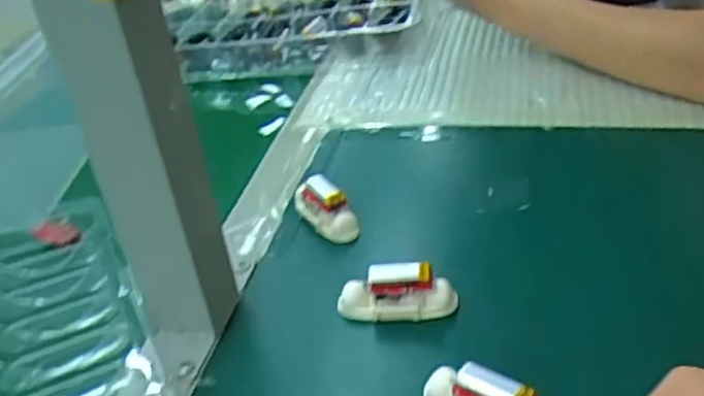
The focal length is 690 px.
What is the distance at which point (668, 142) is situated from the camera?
1.641 ft

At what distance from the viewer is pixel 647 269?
55.0 centimetres

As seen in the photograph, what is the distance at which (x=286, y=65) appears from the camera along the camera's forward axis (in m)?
0.676

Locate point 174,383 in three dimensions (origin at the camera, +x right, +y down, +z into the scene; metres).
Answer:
(-0.090, 0.095, 0.350)

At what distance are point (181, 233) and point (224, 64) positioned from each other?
367mm

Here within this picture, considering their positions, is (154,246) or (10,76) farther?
(10,76)

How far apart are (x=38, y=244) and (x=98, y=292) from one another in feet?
0.263

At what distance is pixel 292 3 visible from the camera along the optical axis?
0.792 meters

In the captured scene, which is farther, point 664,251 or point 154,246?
point 664,251

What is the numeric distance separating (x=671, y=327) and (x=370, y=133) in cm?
29.6

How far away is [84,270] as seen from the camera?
0.435 metres

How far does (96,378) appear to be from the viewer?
0.364 meters

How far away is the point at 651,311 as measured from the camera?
1.843 feet

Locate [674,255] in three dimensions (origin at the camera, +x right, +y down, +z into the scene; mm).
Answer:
(257, 46, 545)

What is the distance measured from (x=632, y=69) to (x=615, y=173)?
0.314ft

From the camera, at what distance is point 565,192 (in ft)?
1.682

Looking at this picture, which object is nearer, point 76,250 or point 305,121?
point 76,250

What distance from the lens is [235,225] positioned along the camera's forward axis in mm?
463

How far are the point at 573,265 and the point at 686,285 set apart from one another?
0.094 m

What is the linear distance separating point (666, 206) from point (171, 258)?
37.4 cm

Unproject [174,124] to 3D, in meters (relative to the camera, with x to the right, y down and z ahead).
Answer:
(-0.084, -0.035, 0.324)

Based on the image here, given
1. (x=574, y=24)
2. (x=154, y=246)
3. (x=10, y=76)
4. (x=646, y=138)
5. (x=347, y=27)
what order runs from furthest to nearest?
(x=347, y=27) > (x=574, y=24) > (x=646, y=138) > (x=10, y=76) > (x=154, y=246)

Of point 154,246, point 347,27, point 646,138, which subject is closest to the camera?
point 154,246
